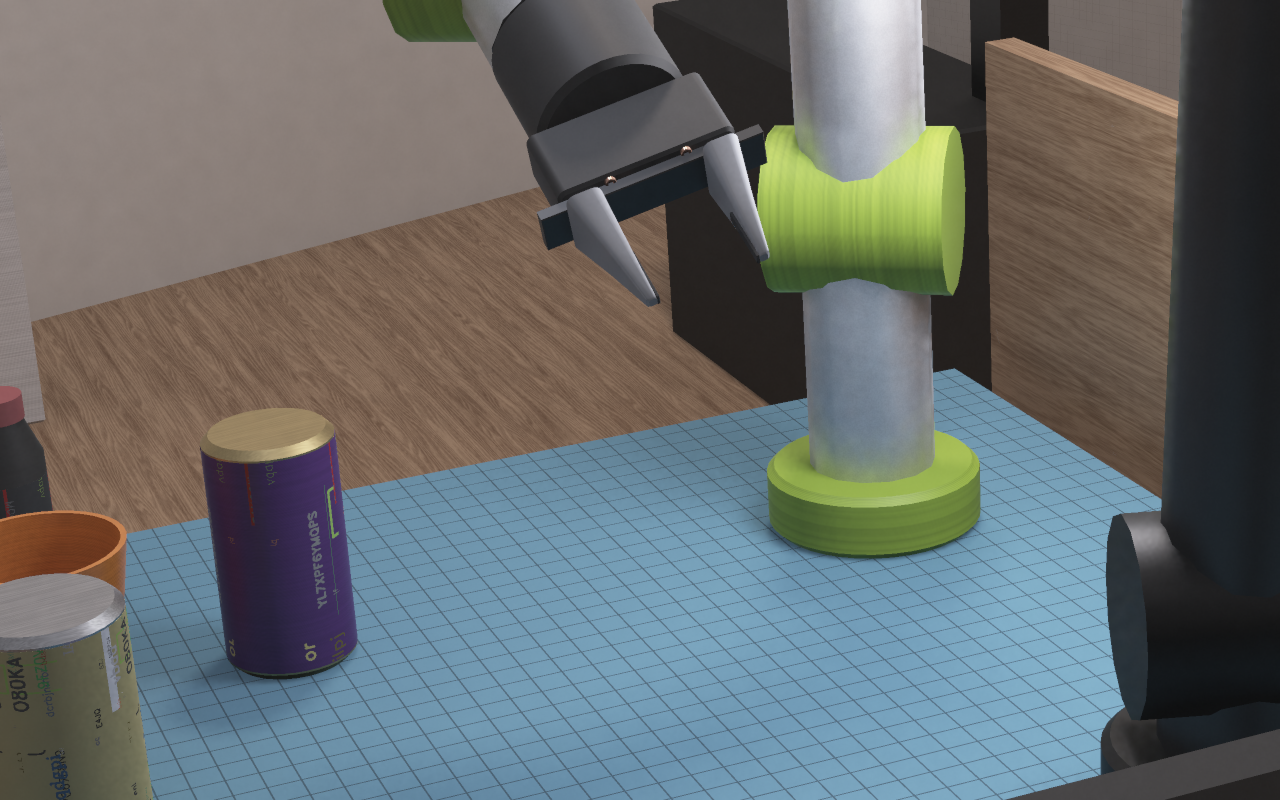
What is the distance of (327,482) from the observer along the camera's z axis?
133.8 cm

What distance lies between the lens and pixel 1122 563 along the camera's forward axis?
3.762ft

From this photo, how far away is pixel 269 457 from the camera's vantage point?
131.6cm

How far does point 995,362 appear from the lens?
173.4cm

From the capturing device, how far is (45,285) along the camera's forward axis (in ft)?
13.305

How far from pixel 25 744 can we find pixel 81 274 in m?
2.986

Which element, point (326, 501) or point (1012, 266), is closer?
point (326, 501)

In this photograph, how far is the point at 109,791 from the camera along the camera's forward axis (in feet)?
3.918

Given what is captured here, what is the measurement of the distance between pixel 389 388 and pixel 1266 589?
2648 mm

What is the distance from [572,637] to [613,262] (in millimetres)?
329

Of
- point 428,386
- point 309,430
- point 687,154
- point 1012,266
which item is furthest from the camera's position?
point 428,386

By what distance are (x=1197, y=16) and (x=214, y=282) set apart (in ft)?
10.789

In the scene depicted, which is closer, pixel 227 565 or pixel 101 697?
pixel 101 697

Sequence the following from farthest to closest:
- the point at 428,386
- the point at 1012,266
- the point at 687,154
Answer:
the point at 428,386 > the point at 1012,266 > the point at 687,154

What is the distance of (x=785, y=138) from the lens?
1.425 m

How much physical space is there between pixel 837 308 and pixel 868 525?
11.5cm

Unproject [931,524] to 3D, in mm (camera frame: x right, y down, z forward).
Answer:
(154, 66, 1447)

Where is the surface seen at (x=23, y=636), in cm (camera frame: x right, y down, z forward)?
(-26.1, 10.0, 116.2)

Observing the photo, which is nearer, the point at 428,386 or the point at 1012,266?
the point at 1012,266

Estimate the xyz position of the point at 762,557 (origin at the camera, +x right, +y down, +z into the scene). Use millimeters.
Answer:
(65, 84, 1462)

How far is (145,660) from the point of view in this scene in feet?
4.563

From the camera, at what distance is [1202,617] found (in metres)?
1.104

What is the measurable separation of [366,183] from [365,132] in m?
0.082
